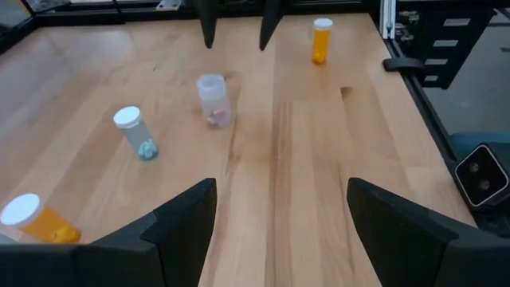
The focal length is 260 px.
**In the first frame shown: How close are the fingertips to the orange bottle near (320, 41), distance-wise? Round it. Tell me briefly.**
33 cm away.

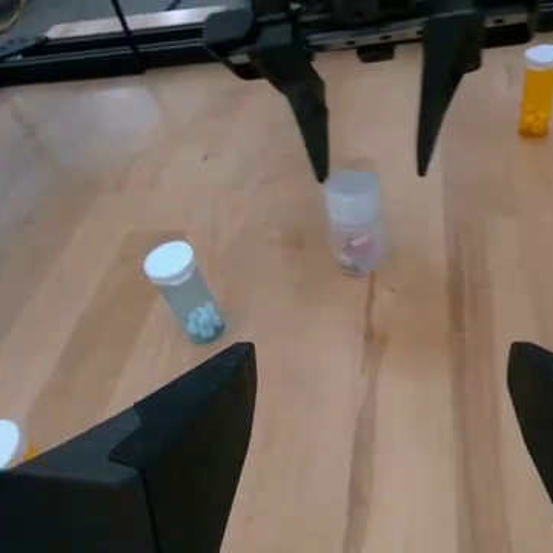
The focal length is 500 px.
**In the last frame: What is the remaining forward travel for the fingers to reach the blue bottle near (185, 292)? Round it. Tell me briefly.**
About 15 cm along the axis.

